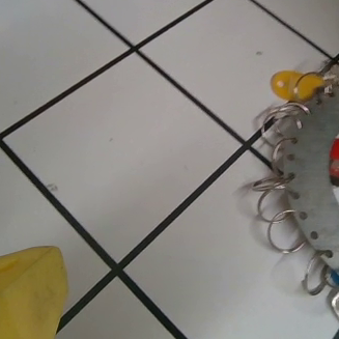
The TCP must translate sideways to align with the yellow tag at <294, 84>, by 4.3 centimetres right.
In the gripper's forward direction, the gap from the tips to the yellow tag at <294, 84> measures 19.0 centimetres.
